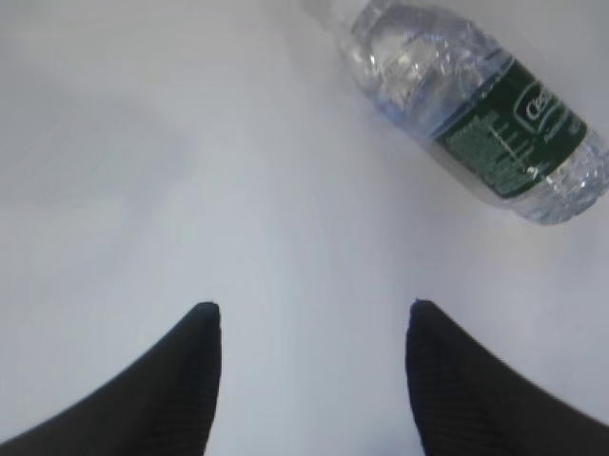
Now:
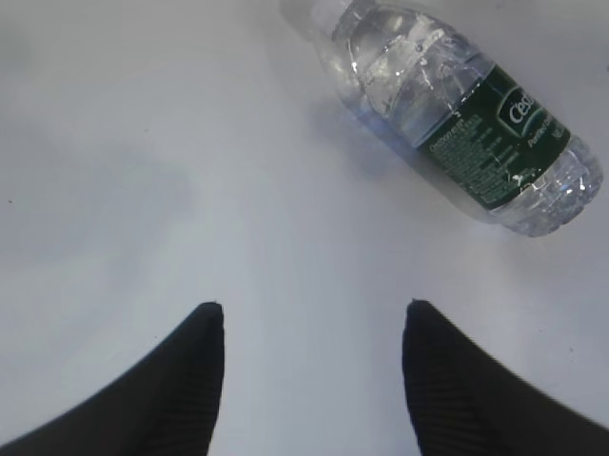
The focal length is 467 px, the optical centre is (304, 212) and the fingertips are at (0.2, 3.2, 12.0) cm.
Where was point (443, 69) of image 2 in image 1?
[462, 64]
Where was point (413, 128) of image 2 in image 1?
[430, 118]
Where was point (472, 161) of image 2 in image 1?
[488, 154]
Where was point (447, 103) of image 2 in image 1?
[465, 95]
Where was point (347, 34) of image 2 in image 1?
[367, 27]
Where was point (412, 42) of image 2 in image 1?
[432, 37]
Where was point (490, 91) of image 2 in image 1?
[508, 87]
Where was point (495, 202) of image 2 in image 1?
[509, 193]
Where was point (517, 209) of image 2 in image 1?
[530, 200]
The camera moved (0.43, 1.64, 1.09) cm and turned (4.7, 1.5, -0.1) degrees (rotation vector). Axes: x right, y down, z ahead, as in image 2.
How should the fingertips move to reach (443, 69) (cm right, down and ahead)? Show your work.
Same point in image 1: (462, 64)
Lens distortion: small
Without the rotation = (462, 64) rotated by (-4.7, -1.5, 0.1) degrees = (445, 106)
Disparity in y = 106 − 69 = 37 px
Pixels from centre = 106 − 212 = -106 px
Depth = (focal length × move down − pixels from centre × move ahead) / disparity = (467 × 1.64 − (-106) × 1.09) / 37 = (765.88 − (-115.54)) / 37 = 881.42 / 37 = 23.8 cm
Right of the camera = (x − centre x) × depth / focal length = (443 − 304) × 23.8 / 467 = 7.1 cm
Down from the camera = (y − centre y) × depth / focal length = (69 − 212) × 23.8 / 467 = -7.3 cm
Offset = (right, down, depth) − fingertips = (7.1, -7.3, 23.8) − (0.2, 3.2, 12.0) = (6.9, -10.5, 11.8) cm
Between the fingers? no
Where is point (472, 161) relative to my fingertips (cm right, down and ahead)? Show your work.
Same point in image 1: (488, 154)
Lens distortion: small
Without the rotation = (488, 154) rotated by (-4.7, -1.5, 0.1) degrees = (473, 193)
Disparity in y = 193 − 161 = 32 px
Pixels from centre = 193 − 212 = -19 px
Depth = (focal length × move down − pixels from centre × move ahead) / disparity = (467 × 1.64 − (-19) × 1.09) / 32 = (765.88 − (-20.71)) / 32 = 786.59 / 32 = 24.6 cm
Right of the camera = (x − centre x) × depth / focal length = (472 − 304) × 24.6 / 467 = 8.8 cm
Down from the camera = (y − centre y) × depth / focal length = (161 − 212) × 24.6 / 467 = -2.7 cm
Offset = (right, down, depth) − fingertips = (8.8, -2.7, 24.6) − (0.2, 3.2, 12.0) = (8.6, -5.9, 12.6) cm
Between the fingers? no
